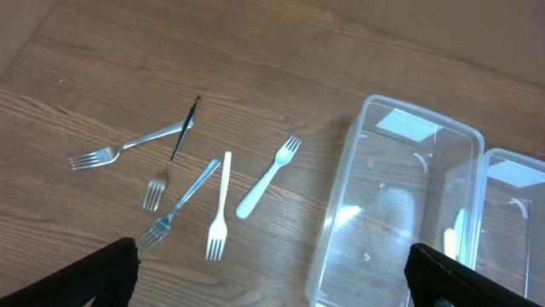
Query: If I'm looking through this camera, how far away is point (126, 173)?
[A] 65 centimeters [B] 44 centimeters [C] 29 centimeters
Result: B
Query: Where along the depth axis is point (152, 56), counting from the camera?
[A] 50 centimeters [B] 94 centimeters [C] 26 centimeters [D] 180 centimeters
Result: A
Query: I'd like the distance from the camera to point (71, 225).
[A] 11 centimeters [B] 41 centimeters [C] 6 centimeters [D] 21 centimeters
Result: B
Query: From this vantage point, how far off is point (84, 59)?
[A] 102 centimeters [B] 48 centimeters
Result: B
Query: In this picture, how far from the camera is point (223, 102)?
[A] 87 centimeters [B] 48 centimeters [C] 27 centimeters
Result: B
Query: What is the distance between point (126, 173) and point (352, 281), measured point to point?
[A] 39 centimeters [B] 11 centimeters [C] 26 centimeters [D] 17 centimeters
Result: A
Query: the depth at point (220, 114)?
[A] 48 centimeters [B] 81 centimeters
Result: A
